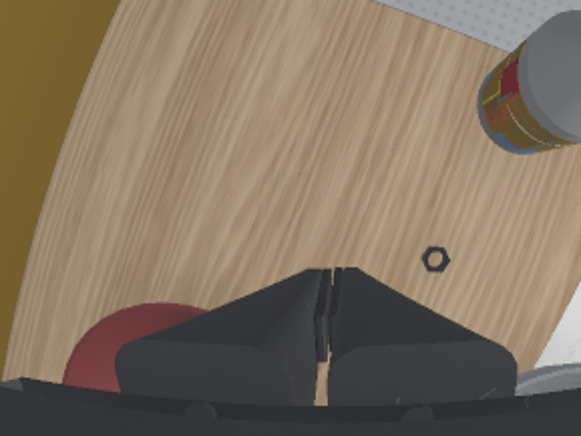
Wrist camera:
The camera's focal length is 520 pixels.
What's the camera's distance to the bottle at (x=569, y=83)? Roughly 0.198 m.
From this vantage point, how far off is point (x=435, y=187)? Roughly 0.327 m.
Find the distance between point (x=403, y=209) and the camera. Roughly 0.330 m.
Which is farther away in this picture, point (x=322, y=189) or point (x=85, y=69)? Point (x=85, y=69).
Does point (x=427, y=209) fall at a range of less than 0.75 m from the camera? Yes.
